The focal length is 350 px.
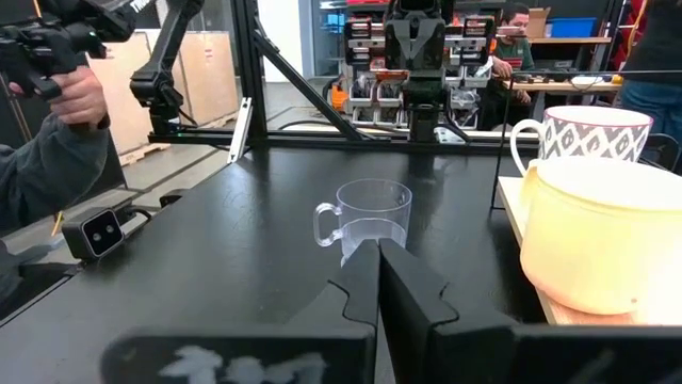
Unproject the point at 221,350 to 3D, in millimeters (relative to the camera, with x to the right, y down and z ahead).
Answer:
(-13, 17, 38)

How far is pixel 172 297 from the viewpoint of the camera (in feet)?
1.020

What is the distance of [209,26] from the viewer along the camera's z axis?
120.67 inches

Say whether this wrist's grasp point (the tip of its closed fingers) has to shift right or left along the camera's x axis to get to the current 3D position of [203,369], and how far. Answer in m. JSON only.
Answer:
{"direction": "left", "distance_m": 0.026}

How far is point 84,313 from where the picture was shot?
294 mm

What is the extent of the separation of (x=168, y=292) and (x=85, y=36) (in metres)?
0.367

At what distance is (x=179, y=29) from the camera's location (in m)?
0.686

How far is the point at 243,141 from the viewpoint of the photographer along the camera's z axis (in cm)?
63.9

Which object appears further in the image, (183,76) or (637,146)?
(183,76)

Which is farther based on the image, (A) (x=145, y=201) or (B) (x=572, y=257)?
(A) (x=145, y=201)

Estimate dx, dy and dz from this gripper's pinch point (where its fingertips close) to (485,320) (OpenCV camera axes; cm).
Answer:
(1.3, 0.3, -5.0)

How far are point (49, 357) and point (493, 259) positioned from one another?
1.235 feet

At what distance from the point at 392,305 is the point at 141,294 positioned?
0.307 meters

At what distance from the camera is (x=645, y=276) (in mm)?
198

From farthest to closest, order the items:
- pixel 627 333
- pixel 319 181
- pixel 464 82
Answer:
pixel 464 82 > pixel 319 181 > pixel 627 333

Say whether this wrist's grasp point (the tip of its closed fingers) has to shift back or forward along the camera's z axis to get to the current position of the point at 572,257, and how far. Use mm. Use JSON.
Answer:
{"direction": "forward", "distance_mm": 100}

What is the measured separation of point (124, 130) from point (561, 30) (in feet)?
10.118

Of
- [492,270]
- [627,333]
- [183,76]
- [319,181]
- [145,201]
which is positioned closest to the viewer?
[627,333]

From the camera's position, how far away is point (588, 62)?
233.8 centimetres

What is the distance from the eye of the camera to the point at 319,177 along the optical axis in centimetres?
54.1

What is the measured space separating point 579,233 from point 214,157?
9.214ft

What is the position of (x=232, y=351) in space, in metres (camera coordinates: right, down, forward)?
(-0.012, 0.017, 0.038)

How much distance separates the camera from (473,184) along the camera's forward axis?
0.506 m

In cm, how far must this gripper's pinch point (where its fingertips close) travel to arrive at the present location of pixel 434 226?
31.4

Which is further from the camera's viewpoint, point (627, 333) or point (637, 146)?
point (637, 146)

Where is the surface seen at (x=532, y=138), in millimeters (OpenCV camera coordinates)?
(332, -99, 624)

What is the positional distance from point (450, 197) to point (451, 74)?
1.142 meters
